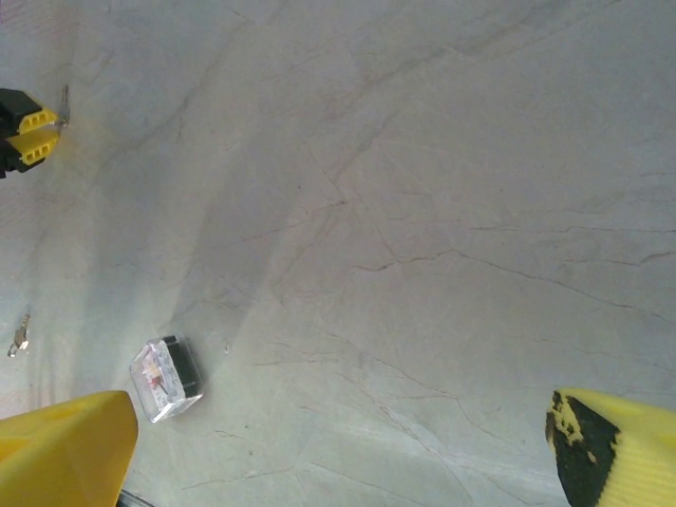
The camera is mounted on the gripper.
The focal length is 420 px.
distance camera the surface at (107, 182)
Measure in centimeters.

about 45.2cm

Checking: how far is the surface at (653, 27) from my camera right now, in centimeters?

about 19.4cm

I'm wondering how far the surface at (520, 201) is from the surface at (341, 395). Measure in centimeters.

about 16.8cm

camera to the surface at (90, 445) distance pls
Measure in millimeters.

about 79mm

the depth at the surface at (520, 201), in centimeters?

about 22.4cm

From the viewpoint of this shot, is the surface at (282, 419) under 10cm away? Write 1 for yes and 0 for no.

0

